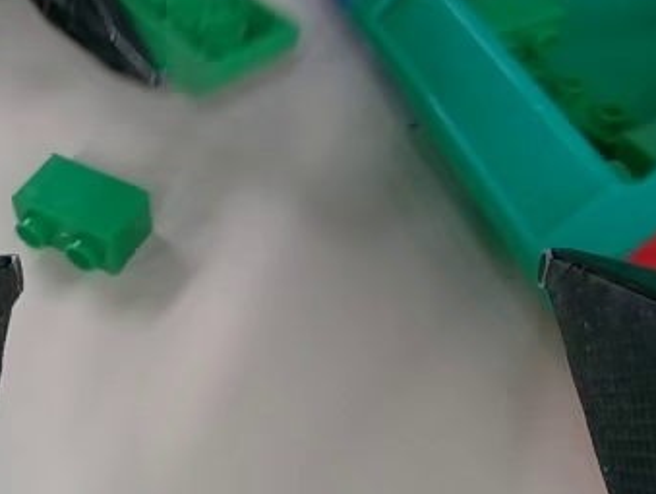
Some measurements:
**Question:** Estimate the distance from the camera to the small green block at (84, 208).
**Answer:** 194 mm.

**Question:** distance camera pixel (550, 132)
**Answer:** 187 mm.

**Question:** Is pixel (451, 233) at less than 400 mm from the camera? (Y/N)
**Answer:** Y.

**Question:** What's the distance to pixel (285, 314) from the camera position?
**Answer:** 203 mm.

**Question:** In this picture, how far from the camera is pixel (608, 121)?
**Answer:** 235 mm.

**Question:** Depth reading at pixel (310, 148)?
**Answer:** 245 mm.

